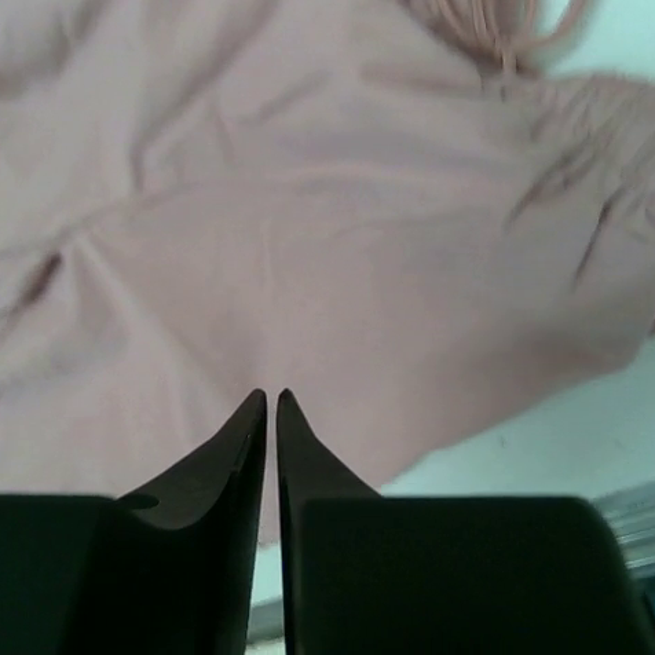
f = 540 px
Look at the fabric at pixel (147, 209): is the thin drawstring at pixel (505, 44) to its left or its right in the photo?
Right.

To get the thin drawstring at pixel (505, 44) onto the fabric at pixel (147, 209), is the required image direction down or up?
Down.

